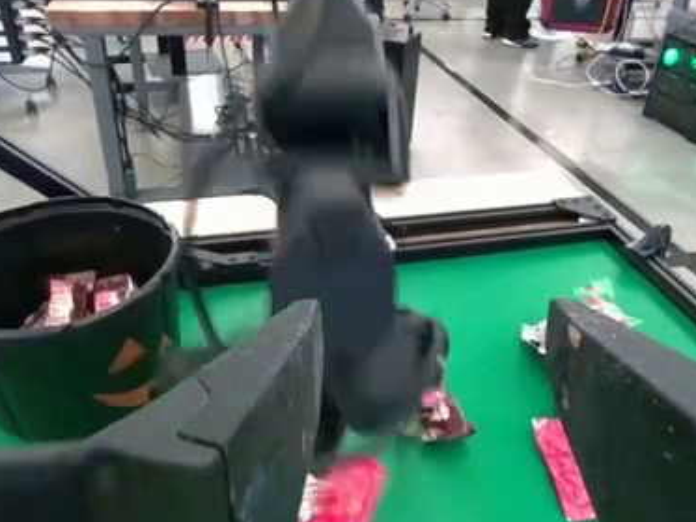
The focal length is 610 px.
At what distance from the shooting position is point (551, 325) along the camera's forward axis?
105 mm

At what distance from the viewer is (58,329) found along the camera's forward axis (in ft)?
1.254

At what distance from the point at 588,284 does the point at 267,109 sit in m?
0.464

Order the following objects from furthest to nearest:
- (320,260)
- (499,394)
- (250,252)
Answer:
(250,252), (499,394), (320,260)

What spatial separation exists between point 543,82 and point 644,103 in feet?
2.101

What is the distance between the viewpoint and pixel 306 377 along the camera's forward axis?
9.4 centimetres

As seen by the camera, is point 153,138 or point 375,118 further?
point 153,138

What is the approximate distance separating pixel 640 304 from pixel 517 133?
2659 mm

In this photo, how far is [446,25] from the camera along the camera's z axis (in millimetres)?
4925

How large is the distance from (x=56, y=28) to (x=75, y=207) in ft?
4.646

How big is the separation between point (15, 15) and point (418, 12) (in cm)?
407.4

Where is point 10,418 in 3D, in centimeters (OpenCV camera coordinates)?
(-23.3, 10.9, 43.6)

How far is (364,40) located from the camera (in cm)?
33.2

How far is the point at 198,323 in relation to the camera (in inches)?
23.72

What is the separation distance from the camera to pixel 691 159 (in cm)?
295.1

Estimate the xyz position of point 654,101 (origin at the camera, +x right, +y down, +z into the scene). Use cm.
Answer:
(174.9, -91.1, 336.9)

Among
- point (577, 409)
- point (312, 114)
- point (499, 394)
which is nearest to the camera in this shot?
point (577, 409)

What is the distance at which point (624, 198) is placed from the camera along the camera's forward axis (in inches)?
101.93

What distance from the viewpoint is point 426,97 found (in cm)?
352.0

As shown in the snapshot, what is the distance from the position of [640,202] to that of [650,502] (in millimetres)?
2806

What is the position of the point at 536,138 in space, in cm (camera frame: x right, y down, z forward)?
(97.5, -63.3, 309.5)

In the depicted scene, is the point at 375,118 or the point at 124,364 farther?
the point at 124,364

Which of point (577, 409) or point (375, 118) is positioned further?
point (375, 118)
